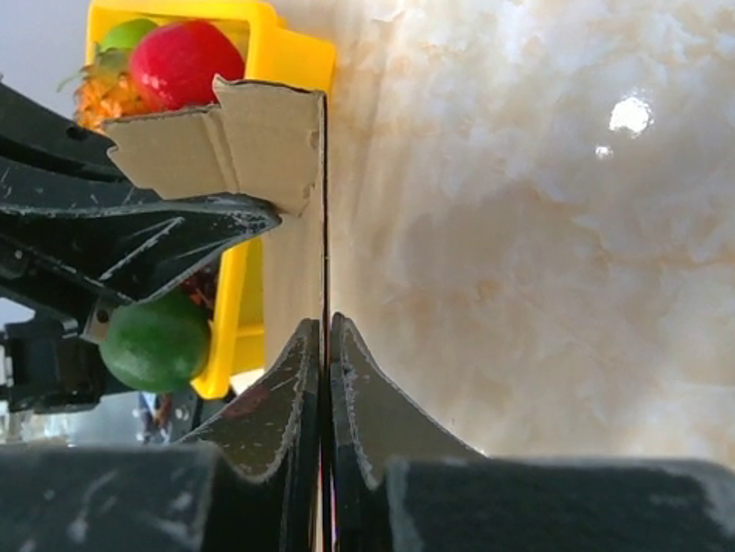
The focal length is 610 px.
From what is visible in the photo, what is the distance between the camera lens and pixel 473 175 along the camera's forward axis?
28.8 centimetres

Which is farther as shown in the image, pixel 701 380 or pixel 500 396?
pixel 500 396

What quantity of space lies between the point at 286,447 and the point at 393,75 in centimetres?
28.6

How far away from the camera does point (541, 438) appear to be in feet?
0.88

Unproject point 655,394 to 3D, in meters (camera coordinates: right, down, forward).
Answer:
(0.105, 0.043, 0.227)

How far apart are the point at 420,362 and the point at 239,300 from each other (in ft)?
0.39

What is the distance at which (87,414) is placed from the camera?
868mm

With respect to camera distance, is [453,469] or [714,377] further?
[714,377]

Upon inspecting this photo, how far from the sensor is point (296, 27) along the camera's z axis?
0.40 meters

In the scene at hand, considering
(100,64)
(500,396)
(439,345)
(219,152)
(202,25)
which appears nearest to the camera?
(219,152)

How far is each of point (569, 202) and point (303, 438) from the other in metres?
0.20

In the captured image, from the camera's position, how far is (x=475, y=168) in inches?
11.28

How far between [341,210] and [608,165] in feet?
0.57

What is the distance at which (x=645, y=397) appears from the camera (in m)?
0.23

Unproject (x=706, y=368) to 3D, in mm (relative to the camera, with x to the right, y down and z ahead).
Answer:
(116, 31, 212)

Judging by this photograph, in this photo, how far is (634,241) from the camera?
22.9 cm

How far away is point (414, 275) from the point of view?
324 mm

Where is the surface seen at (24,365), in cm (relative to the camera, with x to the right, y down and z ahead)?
(-28.9, 7.5, 50.1)

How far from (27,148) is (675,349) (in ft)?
0.80

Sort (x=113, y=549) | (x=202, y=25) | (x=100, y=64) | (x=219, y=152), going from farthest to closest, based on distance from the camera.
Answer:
(x=100, y=64) → (x=202, y=25) → (x=219, y=152) → (x=113, y=549)

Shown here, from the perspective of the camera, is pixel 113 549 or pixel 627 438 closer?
pixel 113 549

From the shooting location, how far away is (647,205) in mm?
224

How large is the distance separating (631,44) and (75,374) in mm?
494
